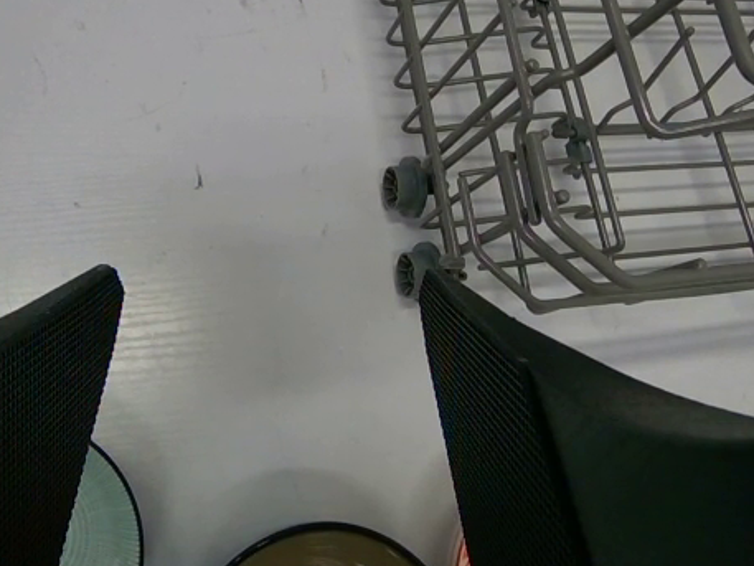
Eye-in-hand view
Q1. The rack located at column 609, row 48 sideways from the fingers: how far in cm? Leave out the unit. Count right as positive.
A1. +11.6

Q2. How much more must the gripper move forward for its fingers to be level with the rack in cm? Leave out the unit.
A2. 10.6

